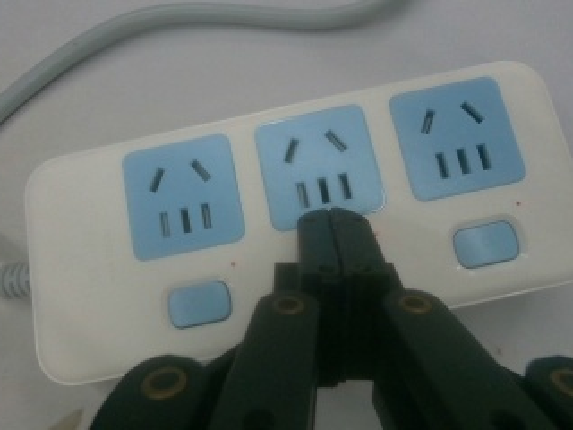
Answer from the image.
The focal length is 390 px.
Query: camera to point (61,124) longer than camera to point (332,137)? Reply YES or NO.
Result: YES
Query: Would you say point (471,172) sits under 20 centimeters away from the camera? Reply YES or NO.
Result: YES
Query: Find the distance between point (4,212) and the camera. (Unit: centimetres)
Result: 15.2 centimeters
